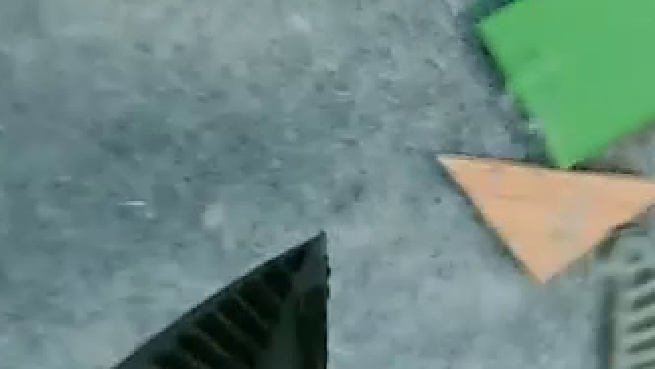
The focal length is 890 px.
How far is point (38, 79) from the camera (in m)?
0.224
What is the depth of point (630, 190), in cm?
18.6
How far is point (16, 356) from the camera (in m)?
0.229
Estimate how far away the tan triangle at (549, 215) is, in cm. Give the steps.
Real span ≈ 2.5 cm
Edge pixels: (541, 283), (555, 167)
Apparent span = √((555 - 541)² + (283 - 167)²) = 117 px
Depth = focal length · real span / apparent span = 890 · 2.5 / 117 = 19.0 cm
